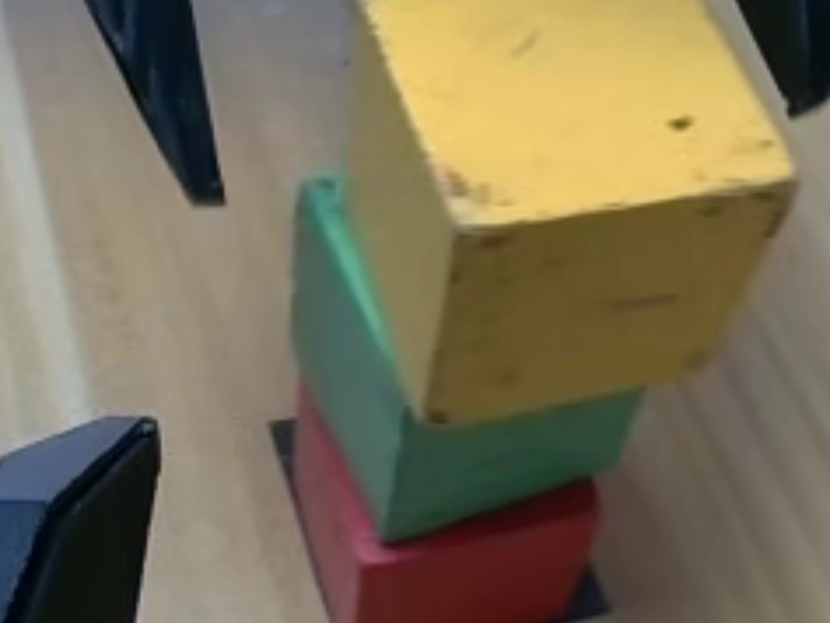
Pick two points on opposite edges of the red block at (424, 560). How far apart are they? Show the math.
Actual size: about 4.7 cm
Edge pixels: (304, 523), (568, 605)
Size in the image = sqrt((568 - 304)^2 + (605 - 523)^2) = 276 px
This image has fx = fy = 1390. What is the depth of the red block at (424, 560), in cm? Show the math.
Distance from the camera = focal length * actual size / size in the image = 1390 * 4.7 / 276 = 23.7 cm
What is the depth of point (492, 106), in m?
0.15
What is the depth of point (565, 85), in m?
0.15
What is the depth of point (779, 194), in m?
0.15
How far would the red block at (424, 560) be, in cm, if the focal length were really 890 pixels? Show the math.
Distance from the camera = focal length * actual size / size in the image = 890 * 4.7 / 276 = 15.2 cm
